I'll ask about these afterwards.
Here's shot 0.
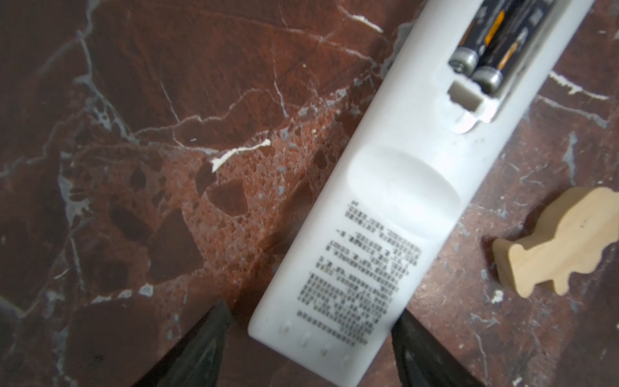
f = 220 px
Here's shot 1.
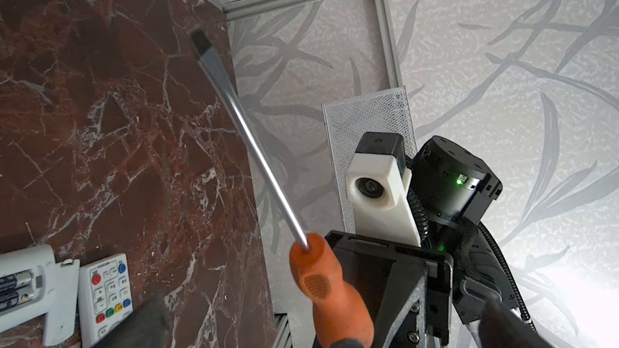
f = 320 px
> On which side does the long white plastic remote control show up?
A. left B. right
A
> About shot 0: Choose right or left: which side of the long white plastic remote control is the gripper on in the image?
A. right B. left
B
